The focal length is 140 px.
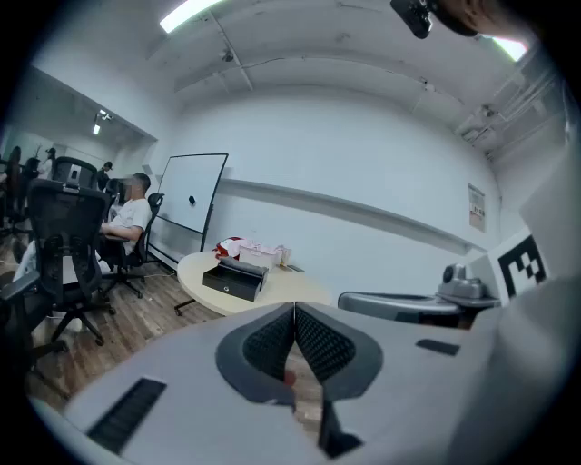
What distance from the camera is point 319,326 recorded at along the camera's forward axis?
7.6cm

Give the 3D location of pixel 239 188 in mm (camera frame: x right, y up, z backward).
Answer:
(-606, 507, -1505)

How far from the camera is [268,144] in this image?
133.7cm

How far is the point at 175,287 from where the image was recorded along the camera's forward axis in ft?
4.454

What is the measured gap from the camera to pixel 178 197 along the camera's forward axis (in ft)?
4.501

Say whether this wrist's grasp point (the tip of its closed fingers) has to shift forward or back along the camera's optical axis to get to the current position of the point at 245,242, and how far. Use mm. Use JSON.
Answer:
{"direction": "forward", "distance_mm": 875}

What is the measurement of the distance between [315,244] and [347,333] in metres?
1.263

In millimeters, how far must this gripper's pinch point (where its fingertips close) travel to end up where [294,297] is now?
601

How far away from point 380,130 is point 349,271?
1.494 m

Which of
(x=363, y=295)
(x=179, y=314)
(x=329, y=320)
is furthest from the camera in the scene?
(x=179, y=314)

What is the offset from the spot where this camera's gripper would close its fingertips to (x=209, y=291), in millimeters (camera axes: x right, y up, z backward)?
(-331, -182, -360)

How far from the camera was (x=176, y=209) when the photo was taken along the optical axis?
136.6 cm

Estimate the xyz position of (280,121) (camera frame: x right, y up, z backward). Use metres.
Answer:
(-0.127, 1.283, -1.331)

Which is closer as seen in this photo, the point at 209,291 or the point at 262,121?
the point at 209,291

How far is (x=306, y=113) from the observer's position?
1.266 meters

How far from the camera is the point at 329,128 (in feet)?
3.936

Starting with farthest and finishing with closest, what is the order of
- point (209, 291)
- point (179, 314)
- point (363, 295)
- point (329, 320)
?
point (179, 314) → point (209, 291) → point (363, 295) → point (329, 320)

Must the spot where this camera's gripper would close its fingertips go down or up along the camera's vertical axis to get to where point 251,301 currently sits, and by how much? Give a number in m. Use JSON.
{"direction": "down", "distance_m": 0.222}

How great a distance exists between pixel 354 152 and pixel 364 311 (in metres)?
1.442

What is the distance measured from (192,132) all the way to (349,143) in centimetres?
240.7

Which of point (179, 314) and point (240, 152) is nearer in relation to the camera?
point (179, 314)

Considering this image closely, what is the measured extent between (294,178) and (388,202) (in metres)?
0.890

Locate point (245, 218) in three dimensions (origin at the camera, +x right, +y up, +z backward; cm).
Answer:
(-50.4, 14.8, -147.0)

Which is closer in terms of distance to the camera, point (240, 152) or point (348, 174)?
point (348, 174)

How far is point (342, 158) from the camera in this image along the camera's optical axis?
116.4 centimetres

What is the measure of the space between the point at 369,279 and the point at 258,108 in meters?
2.418

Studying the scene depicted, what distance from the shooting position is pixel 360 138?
1.129 meters
